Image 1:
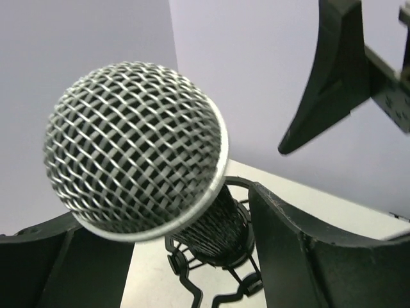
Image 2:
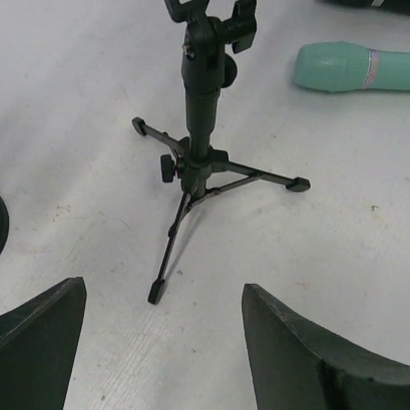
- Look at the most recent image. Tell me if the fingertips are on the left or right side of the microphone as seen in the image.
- Left.
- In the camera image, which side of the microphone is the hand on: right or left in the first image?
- Right.
